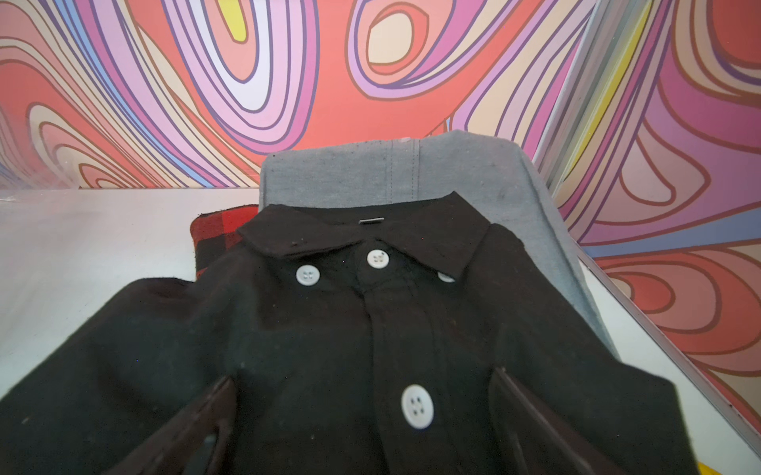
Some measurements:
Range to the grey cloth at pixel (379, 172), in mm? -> 239 millimetres
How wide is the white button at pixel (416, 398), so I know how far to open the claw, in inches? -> 0.4 inches
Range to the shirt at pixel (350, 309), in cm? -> 12.5 centimetres
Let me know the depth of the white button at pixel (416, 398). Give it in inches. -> 3.7 inches
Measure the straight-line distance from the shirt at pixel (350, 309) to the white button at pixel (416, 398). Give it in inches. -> 1.8 inches
